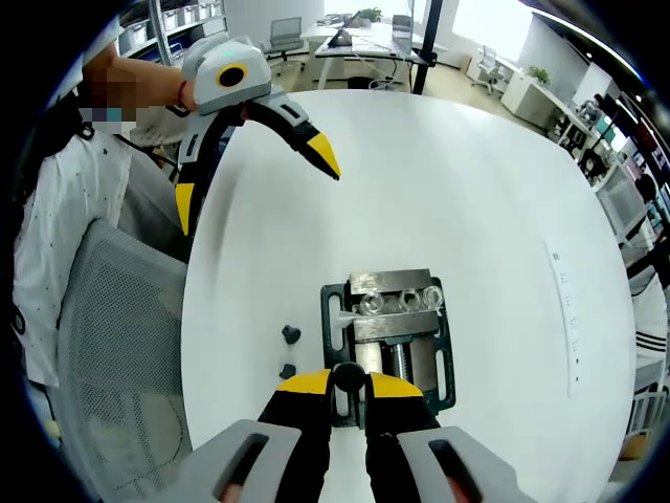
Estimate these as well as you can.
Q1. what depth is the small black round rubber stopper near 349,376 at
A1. 0.112 m

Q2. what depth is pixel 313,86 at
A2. 1.852 m

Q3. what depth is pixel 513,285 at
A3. 0.247 m

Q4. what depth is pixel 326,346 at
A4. 0.213 m

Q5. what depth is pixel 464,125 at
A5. 0.400 m

